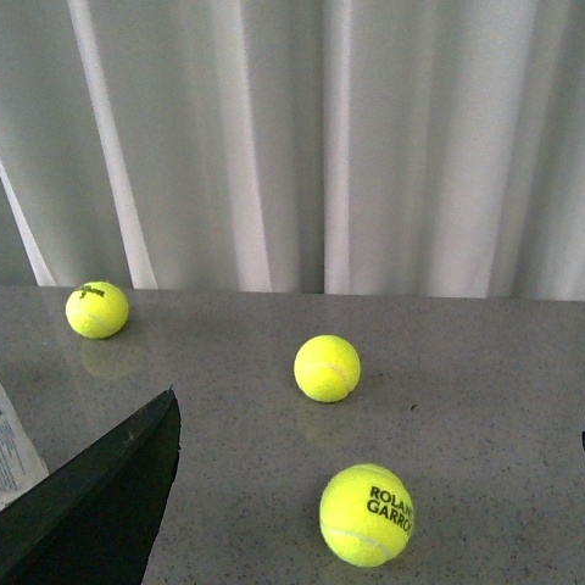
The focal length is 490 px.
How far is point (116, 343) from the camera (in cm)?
60.7
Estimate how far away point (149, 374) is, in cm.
55.1
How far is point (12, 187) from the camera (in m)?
0.630
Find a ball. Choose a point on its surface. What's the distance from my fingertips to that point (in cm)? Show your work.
Where the fingertips would meet: pixel (372, 407), depth ≈ 10.0 cm
Ball: pixel (367, 514), depth ≈ 33.0 cm
Ahead = object depth - fingertip depth = 33.0 - 10.0 = 23.0 cm
Right of the fingertips ≈ 1.5 cm
Down from the fingertips ≈ 12.5 cm
Straight-line distance = sqrt(ahead^2 + right^2 + down^2) = sqrt(23.0^2 + 1.5^2 + 12.5^2) = 26.2 cm
